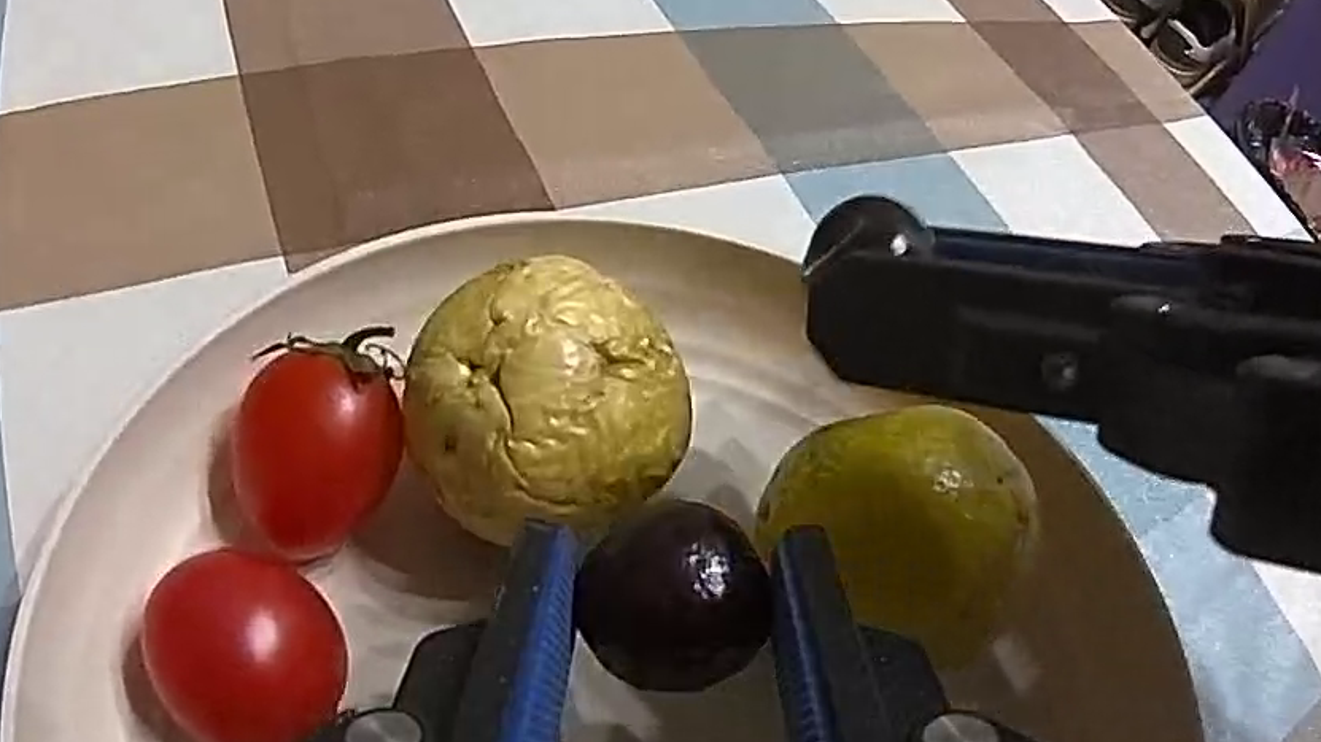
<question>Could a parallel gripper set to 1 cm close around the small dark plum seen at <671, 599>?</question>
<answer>no</answer>
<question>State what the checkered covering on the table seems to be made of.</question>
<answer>It seems to be made of fabric or a cloth-like material.</answer>
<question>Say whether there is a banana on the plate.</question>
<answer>No, there is no banana on the plate.</answer>
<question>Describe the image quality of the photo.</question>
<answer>The photo is somewhat soft and grainy, but the main objects are clear enough to make out.</answer>
